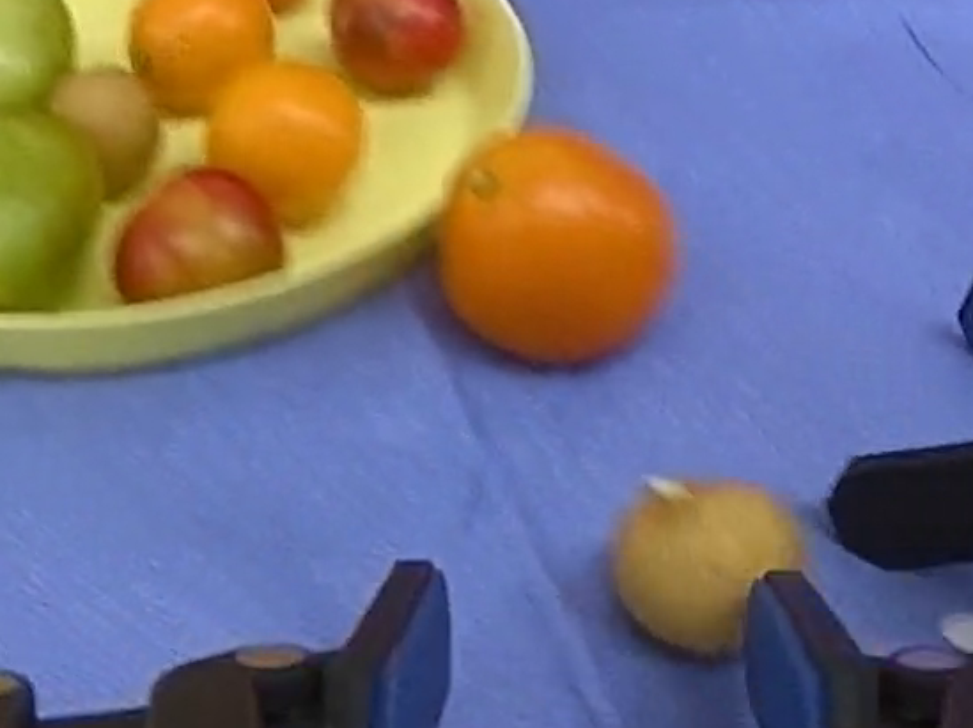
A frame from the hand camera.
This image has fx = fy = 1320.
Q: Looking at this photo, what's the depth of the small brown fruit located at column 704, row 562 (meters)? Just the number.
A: 0.169
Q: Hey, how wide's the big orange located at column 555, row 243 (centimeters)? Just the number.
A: 4.0
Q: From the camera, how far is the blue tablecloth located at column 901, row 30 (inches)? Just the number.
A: 13.9
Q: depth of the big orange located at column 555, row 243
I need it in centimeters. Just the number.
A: 21.4
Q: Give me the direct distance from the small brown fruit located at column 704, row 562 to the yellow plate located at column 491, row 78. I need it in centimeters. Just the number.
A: 14.8
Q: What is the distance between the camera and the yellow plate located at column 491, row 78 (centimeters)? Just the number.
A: 28.7
